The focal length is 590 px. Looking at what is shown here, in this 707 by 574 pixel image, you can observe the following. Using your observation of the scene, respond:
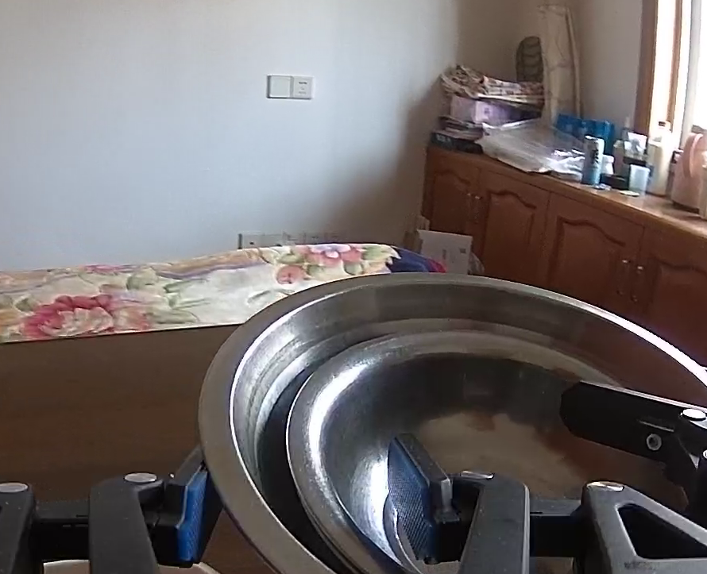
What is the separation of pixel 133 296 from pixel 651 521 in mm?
1229

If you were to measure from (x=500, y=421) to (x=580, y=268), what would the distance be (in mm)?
1505

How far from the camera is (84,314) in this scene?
109.5 cm

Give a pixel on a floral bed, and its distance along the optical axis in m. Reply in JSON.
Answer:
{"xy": [70, 302], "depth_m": 1.136}

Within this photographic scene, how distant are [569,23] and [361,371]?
6.973 feet

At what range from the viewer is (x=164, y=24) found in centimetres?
180.6

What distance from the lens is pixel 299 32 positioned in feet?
6.524

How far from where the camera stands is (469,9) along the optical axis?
7.152ft

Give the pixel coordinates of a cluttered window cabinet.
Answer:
[586,231]

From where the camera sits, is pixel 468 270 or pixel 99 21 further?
pixel 468 270

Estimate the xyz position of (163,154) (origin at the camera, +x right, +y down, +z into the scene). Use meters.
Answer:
(-0.653, -0.466, 1.961)

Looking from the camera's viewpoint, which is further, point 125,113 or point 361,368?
point 125,113

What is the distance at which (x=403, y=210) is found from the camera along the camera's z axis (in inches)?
93.47

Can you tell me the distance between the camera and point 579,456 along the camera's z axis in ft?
0.614

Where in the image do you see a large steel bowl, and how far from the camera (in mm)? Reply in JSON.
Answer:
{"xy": [245, 382], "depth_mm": 157}

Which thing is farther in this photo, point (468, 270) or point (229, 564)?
point (468, 270)

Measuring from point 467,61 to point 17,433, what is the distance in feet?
7.473

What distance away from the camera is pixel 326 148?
7.133 feet

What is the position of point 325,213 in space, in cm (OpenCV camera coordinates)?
(-10.6, -28.1, 226.0)

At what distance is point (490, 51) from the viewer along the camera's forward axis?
2274mm
